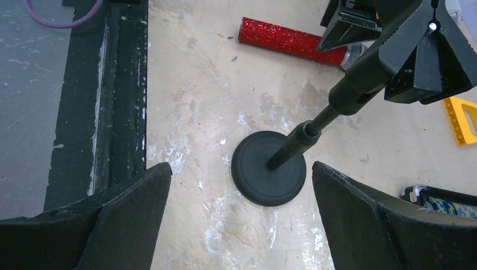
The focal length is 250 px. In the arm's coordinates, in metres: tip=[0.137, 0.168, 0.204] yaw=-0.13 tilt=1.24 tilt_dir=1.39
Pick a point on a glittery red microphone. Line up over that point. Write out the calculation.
Glittery red microphone: pixel (260, 34)
Where the gripper would land: (216, 217)
Error right in the picture ≈ 0.056 m
Error up in the picture ≈ 0.284 m
Picture right, in the arm's axes = (cos(yaw), sin(yaw)) = (cos(-0.13), sin(-0.13)) = (0.992, -0.130)
Picture up, in the arm's axes = (-sin(yaw), cos(yaw)) = (0.130, 0.992)
Move = error right × picture right + error up × picture up = 0.056 × (0.992, -0.130) + 0.284 × (0.130, 0.992) = (0.092, 0.274) m
New position = tip + move = (0.137, 0.168) + (0.092, 0.274) = (0.229, 0.442) m
Distance to move = √(0.092² + 0.274²) = 0.289 m
Lined up to begin with (within 0.02 m)? 0.289 ≥ 0.02, so no
